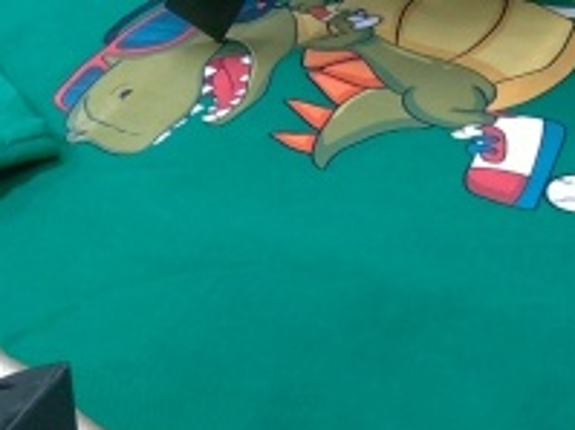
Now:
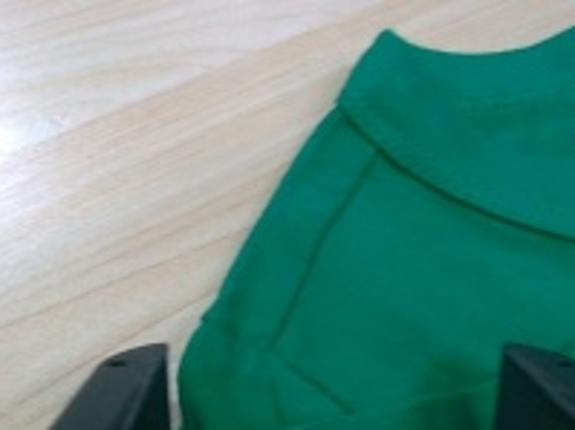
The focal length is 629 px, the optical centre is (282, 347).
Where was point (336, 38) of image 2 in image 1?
out of view
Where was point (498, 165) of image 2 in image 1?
out of view
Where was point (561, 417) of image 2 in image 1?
on the gripper
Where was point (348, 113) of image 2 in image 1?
out of view
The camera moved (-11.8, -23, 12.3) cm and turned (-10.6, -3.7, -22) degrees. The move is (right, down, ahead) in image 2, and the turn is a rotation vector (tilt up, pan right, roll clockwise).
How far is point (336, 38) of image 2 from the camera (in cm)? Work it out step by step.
In image 1: out of view, so can't triangulate
Depth by eye ≈ 16.3 cm
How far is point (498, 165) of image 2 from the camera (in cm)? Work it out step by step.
In image 1: out of view, so can't triangulate
Depth by eye ≈ 13.8 cm
